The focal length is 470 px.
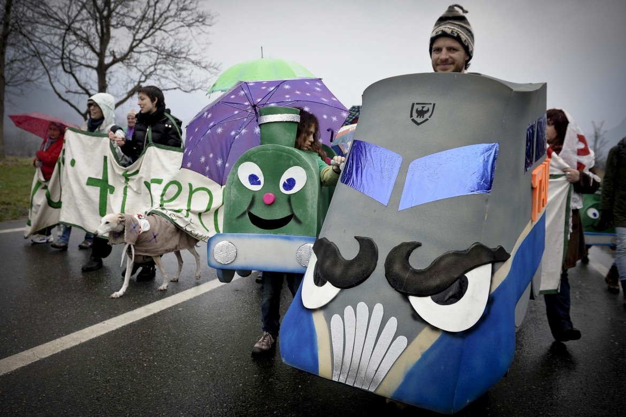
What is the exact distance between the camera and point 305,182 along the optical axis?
3.02m

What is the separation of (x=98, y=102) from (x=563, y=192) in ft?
18.6

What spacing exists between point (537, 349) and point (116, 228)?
4111 mm

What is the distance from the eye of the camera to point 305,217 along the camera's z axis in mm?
3018

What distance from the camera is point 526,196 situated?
7.93ft

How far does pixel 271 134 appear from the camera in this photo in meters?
3.25

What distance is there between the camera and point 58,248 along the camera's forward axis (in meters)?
6.64

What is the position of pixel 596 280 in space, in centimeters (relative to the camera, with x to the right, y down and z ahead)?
(394, 100, 650)

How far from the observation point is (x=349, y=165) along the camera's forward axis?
247 cm

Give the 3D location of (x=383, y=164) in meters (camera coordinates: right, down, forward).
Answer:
(0.35, -0.22, 2.30)

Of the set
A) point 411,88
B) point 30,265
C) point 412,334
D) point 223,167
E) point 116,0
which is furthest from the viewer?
point 116,0

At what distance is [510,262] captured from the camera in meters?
2.17

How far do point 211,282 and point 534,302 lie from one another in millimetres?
3689

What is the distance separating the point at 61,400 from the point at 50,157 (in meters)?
5.16

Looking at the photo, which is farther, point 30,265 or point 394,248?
point 30,265

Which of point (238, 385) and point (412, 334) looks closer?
point (412, 334)

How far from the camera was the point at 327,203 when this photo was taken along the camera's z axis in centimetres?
332

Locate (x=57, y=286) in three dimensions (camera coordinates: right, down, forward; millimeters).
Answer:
(-2655, 812, 4859)

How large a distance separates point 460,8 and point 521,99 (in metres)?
1.00

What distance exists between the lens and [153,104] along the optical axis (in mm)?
5629

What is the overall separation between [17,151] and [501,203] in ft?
109

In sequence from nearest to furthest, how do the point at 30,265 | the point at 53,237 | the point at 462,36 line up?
the point at 462,36
the point at 30,265
the point at 53,237

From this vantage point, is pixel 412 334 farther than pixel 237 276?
No
